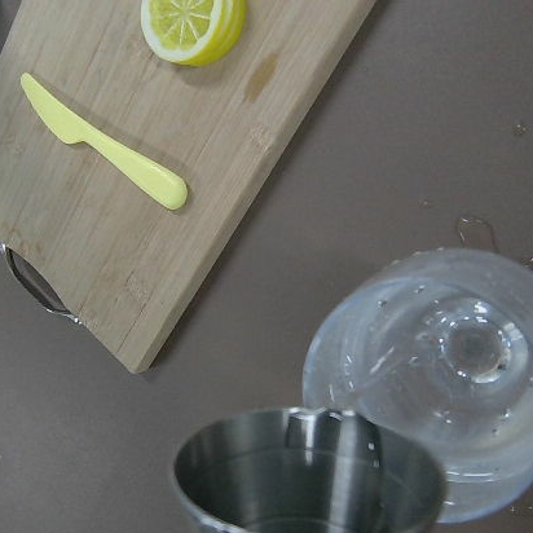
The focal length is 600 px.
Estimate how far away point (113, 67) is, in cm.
40.8
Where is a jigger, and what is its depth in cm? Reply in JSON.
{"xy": [307, 505], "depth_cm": 17.8}
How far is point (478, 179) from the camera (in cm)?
32.1
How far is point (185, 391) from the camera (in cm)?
42.5
